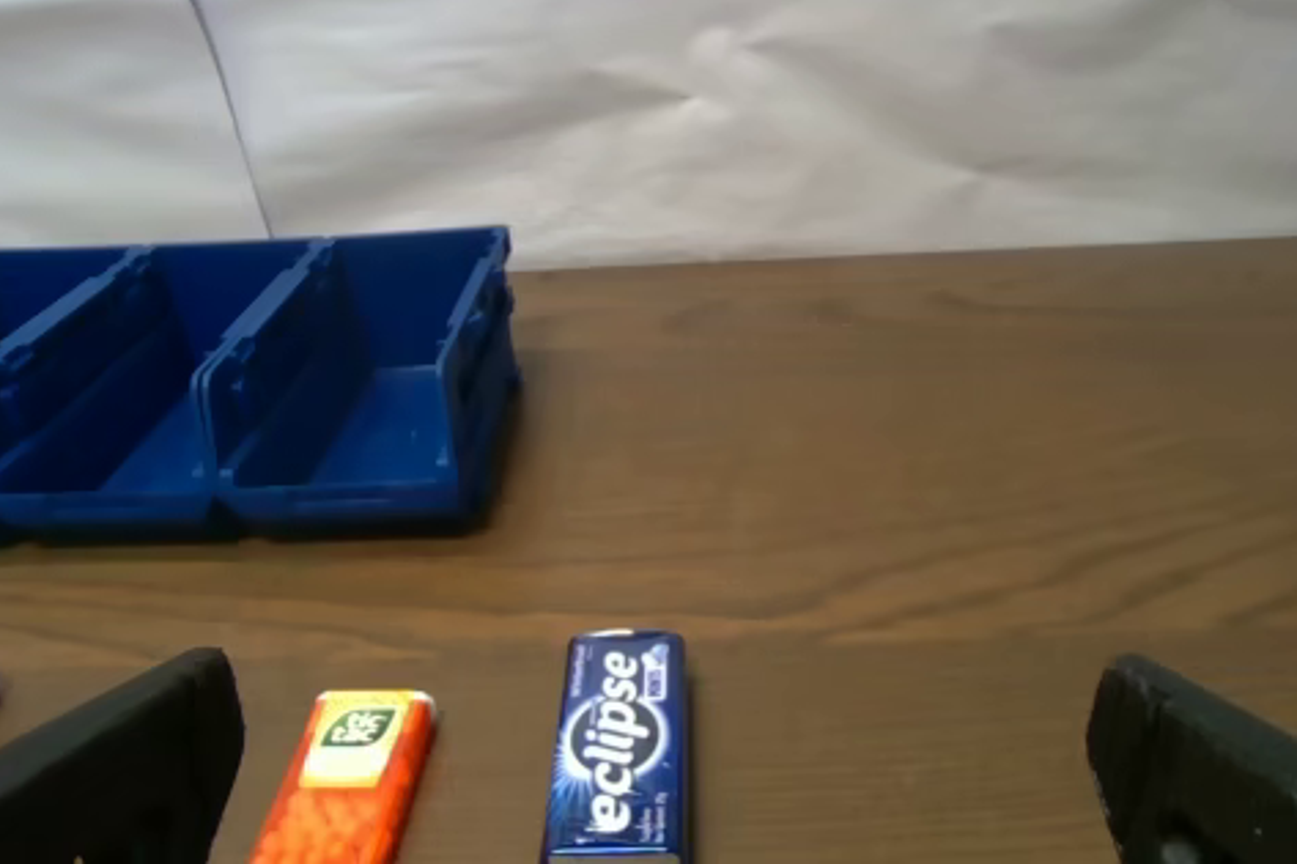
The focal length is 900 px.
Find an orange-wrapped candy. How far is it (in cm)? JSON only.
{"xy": [338, 813], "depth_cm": 25.3}
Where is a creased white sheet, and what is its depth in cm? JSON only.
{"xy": [15, 122], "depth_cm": 56.7}
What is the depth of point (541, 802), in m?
0.272
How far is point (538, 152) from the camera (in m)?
0.565
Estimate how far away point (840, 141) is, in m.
0.558
